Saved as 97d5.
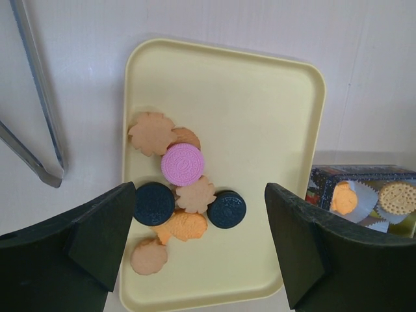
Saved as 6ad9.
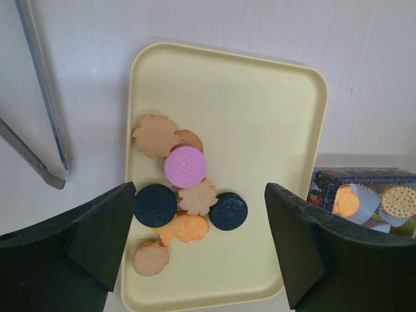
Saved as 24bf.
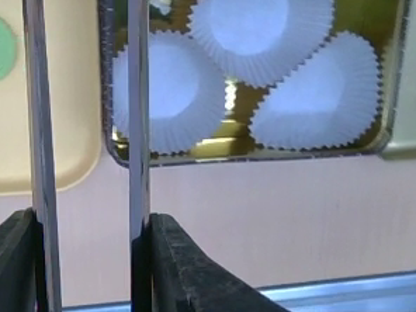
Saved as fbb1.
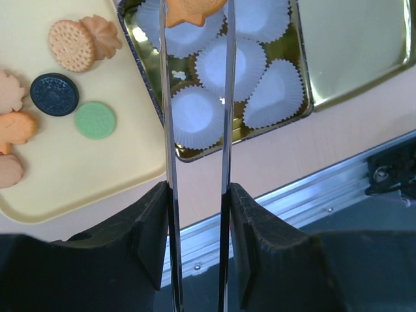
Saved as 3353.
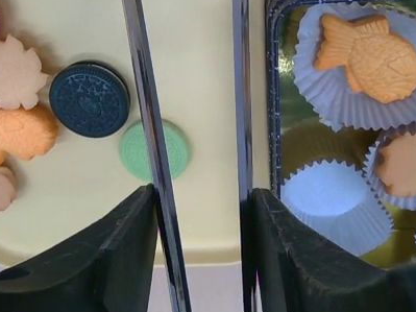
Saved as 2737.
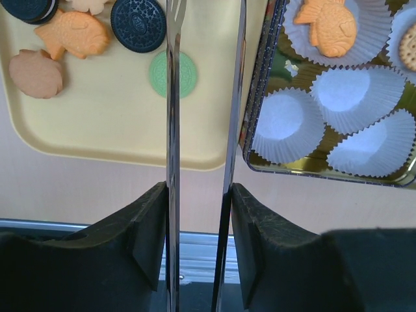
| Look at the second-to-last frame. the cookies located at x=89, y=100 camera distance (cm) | 23.7 |
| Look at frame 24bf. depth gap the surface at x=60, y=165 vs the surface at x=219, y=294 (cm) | 26.3 |
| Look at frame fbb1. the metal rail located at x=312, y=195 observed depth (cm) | 40.5 |
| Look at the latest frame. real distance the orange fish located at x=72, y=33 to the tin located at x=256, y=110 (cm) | 16.3 |
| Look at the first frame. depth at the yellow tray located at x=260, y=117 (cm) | 29.3 |
